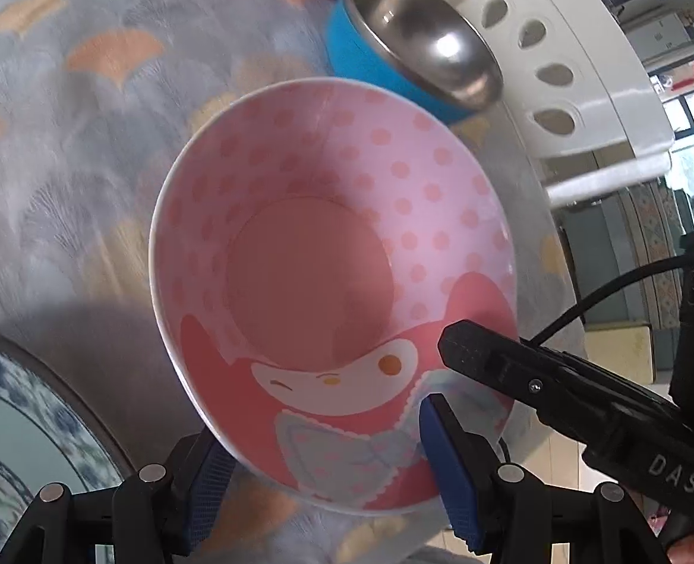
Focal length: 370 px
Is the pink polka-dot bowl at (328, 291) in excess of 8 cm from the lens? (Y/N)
Y.
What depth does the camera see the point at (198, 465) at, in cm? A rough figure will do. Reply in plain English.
Depth: 7 cm.
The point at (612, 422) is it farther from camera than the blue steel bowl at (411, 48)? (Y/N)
N.
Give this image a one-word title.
Bowl
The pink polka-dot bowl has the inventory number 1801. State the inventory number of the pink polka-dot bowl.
Inventory number 1801
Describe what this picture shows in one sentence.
A black gripper reaches over a pink polka-dot bowl with a cartoon character on it, which sits on a patterned tablecloth near a blue metal-lined bowl, a blue-patterned dish and a white plastic chair.
